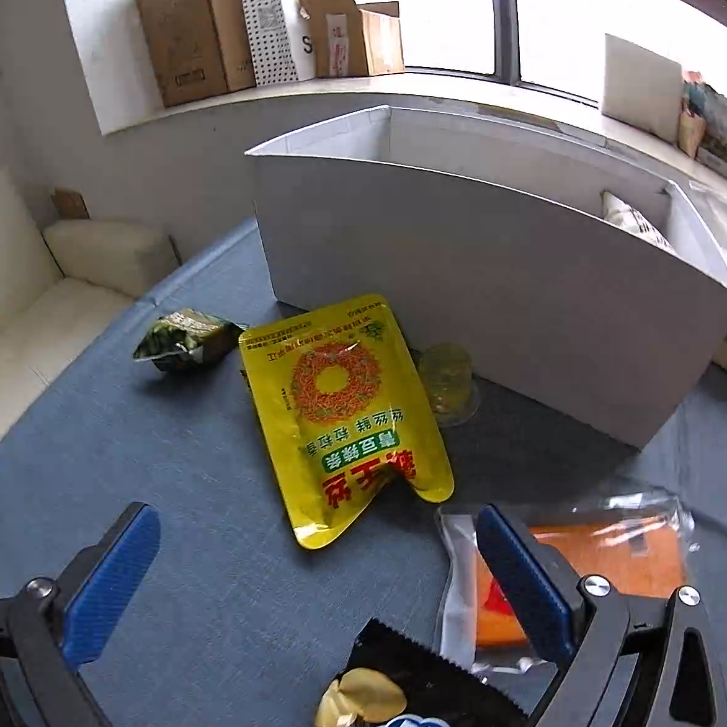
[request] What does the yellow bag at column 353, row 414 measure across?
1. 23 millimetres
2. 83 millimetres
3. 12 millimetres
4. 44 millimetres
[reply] 2
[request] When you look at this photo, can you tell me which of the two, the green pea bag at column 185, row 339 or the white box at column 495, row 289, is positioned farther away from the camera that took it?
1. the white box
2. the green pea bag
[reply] 2
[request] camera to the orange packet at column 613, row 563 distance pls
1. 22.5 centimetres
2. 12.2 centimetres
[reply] 2
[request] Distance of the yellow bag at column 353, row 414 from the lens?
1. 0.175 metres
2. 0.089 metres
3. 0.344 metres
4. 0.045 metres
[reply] 1
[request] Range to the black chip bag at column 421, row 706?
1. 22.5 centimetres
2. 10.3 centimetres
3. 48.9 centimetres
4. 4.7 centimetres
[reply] 2
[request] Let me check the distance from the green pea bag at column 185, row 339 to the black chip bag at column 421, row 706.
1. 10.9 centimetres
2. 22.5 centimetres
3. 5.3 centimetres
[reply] 2
